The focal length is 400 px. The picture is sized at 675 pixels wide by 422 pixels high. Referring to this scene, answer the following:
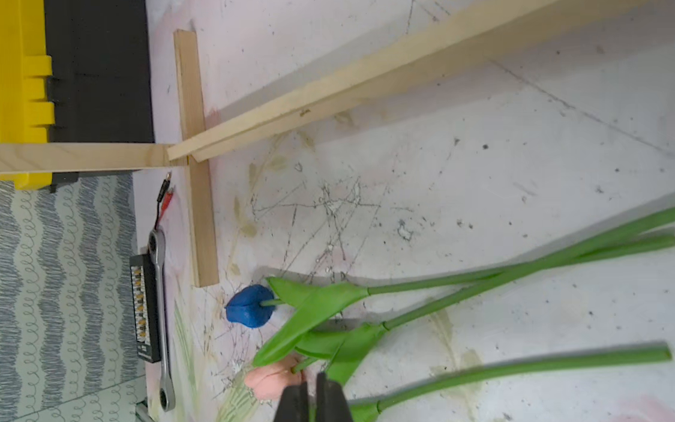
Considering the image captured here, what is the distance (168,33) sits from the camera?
19.53 inches

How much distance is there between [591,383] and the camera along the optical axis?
198mm

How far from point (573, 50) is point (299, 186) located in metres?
0.207

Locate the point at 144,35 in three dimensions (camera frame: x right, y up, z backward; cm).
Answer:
(-27.9, 23.6, -54.3)

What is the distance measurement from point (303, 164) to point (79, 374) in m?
0.555

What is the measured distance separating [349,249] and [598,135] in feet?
0.543

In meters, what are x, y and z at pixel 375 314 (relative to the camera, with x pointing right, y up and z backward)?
(0.024, -0.065, -0.286)

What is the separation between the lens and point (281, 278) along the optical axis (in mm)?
352

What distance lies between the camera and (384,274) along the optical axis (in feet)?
0.906

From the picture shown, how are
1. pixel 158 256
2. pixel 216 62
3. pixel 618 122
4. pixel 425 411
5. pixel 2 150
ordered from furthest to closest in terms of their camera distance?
pixel 158 256 → pixel 216 62 → pixel 2 150 → pixel 425 411 → pixel 618 122

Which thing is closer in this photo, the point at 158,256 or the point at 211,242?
the point at 211,242

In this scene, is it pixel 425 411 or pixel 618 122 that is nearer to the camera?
pixel 618 122

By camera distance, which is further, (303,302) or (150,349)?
(150,349)

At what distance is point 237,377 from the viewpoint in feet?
1.414

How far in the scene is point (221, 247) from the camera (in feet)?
1.433

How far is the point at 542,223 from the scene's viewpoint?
0.204 meters

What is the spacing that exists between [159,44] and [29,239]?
1.118 feet

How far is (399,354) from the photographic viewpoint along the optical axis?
27.4 cm

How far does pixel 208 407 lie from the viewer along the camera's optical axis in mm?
482

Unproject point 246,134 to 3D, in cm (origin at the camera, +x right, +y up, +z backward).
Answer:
(-7.9, 6.1, -33.5)

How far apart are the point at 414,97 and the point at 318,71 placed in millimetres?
92

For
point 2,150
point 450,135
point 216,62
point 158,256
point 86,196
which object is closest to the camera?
point 450,135
